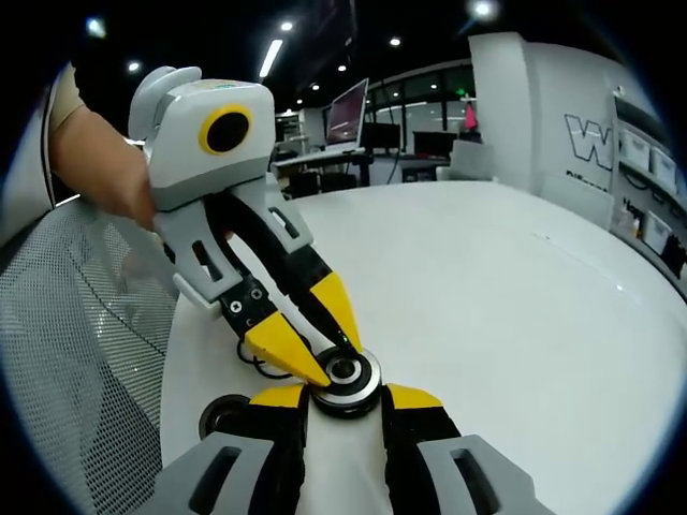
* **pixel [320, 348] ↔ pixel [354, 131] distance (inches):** 24.6
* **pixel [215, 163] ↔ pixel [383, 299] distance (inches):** 6.6
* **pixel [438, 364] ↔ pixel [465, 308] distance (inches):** 2.7
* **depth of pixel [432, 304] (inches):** 7.5
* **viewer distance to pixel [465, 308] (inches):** 7.1
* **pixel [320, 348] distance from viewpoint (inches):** 6.2
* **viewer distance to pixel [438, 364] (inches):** 5.4
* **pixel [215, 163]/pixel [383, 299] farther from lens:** pixel [383, 299]
